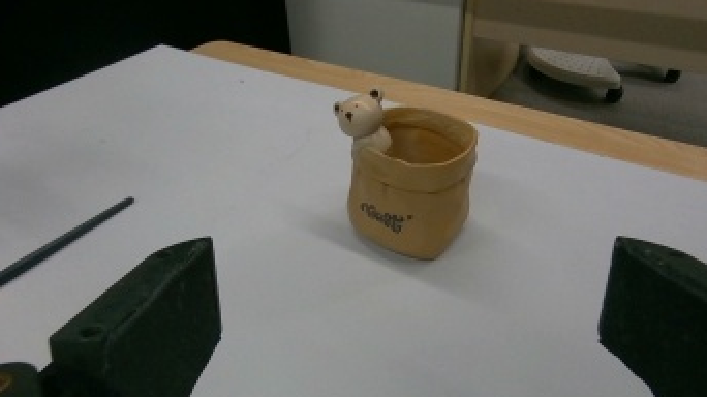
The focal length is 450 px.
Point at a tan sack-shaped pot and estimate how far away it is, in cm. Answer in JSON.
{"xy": [410, 178], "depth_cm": 26.1}
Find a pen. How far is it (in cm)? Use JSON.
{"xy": [21, 265], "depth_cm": 31.1}
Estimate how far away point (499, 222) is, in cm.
32.8
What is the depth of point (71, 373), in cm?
6.1
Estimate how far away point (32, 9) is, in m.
0.985
